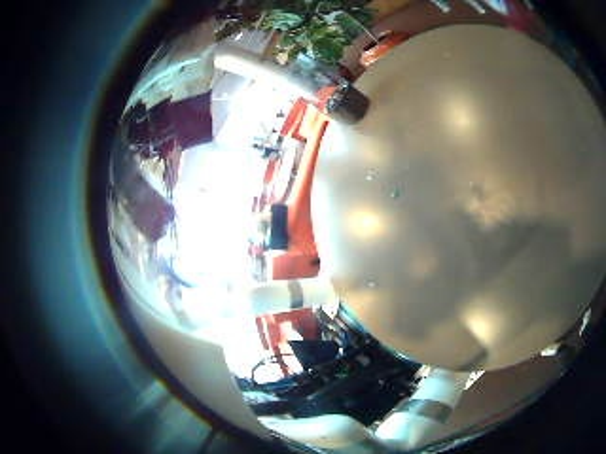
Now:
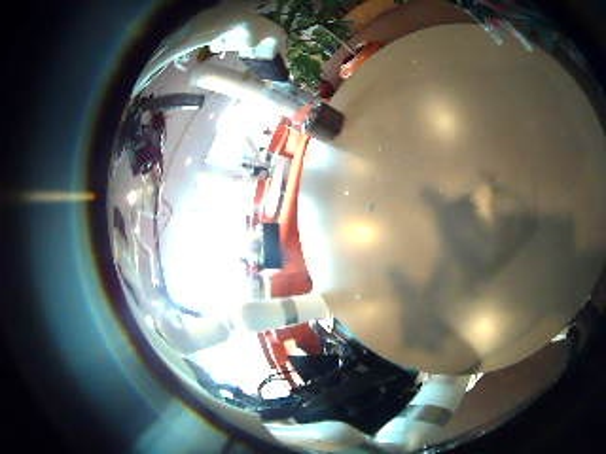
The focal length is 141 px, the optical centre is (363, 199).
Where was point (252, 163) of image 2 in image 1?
[264, 144]
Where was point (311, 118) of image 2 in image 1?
[336, 98]
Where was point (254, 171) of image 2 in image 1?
[265, 152]
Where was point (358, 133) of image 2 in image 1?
[385, 118]
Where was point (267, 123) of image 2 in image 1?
[281, 106]
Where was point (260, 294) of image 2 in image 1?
[261, 274]
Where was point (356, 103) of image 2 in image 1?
[383, 88]
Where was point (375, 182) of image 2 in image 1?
[402, 168]
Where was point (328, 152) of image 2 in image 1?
[350, 135]
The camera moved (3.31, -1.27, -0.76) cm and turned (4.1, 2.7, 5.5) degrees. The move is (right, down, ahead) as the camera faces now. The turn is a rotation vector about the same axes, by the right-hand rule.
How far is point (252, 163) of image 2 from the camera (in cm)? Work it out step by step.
Same point in image 1: (264, 144)
Lens distortion: too large to triangulate
Estimated depth ≈ 372.9 cm
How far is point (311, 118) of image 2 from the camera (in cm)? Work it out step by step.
Same point in image 1: (336, 98)
Lens distortion: too large to triangulate
Estimated depth ≈ 36.5 cm
